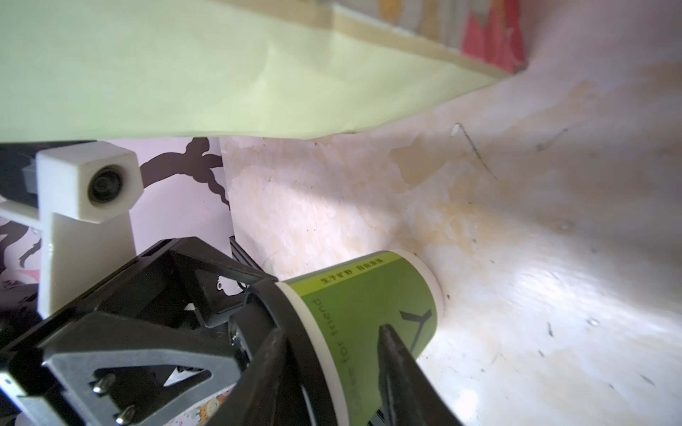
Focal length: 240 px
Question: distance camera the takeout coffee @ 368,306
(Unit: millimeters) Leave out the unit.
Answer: 122

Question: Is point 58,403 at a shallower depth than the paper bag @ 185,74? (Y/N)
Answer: N.

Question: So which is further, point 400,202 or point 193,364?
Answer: point 400,202

